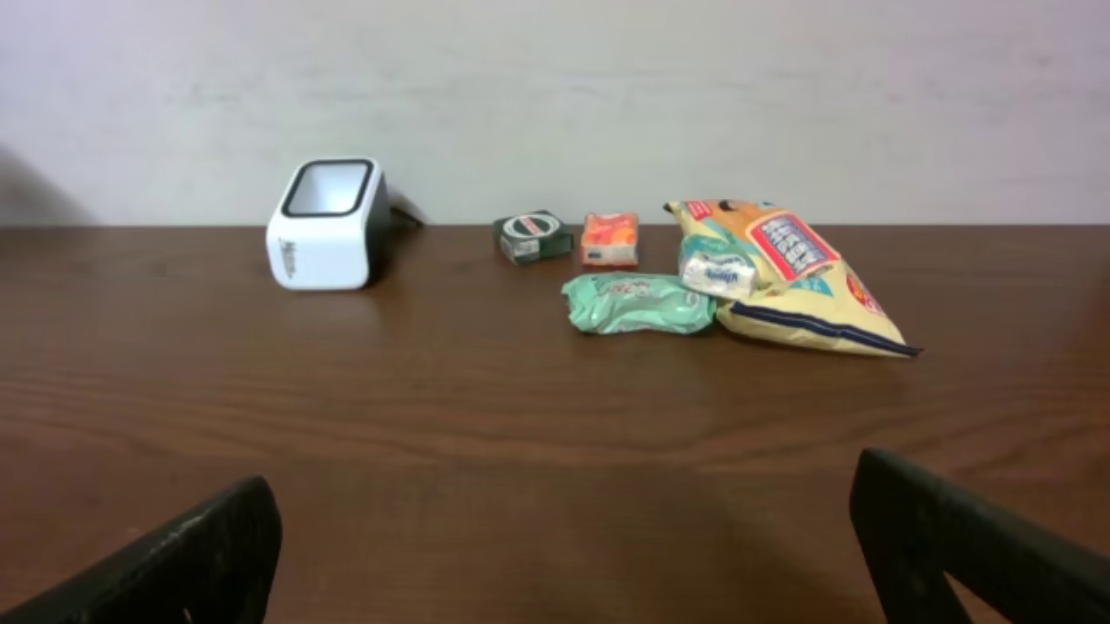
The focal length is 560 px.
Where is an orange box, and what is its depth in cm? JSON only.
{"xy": [611, 234], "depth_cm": 50.5}
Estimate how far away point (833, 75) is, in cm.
50.8
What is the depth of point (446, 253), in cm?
55.9
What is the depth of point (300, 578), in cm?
26.4
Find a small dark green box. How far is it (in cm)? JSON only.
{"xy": [533, 236], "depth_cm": 52.0}
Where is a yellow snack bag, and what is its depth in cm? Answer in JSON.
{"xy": [810, 309], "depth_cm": 37.4}
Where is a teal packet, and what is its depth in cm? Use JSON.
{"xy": [621, 302], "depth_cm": 41.3}
